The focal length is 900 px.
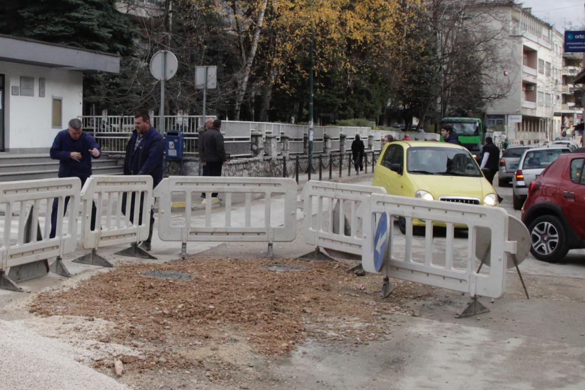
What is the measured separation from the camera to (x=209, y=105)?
31888 mm

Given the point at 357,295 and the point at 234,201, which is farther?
the point at 234,201

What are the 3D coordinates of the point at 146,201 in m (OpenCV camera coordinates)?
(-1.84, 0.08, 11.10)

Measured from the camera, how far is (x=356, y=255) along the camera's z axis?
10930 millimetres

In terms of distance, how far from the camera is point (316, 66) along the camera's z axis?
34986mm

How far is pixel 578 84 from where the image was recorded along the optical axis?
173 ft

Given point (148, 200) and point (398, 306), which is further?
point (148, 200)

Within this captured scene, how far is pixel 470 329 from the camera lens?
26.5 ft

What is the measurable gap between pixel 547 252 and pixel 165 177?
537cm

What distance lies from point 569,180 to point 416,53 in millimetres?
35091

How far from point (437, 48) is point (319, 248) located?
141ft

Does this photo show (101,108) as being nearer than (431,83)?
Yes

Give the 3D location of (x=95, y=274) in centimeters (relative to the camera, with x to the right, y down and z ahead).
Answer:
(-212, 85, 945)

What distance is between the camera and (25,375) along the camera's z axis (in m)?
4.90

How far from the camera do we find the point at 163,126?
21057 mm

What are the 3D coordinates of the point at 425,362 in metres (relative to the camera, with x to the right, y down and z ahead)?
(0.97, 1.24, 6.91)

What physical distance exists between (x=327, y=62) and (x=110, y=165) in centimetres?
1149

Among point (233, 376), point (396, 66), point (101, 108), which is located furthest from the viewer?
point (396, 66)

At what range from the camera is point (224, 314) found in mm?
7810

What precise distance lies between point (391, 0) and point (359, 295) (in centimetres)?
2520

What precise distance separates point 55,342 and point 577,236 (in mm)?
8108

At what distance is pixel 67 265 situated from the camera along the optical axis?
10.00 m

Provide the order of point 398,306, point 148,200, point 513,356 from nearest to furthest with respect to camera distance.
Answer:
point 513,356
point 398,306
point 148,200
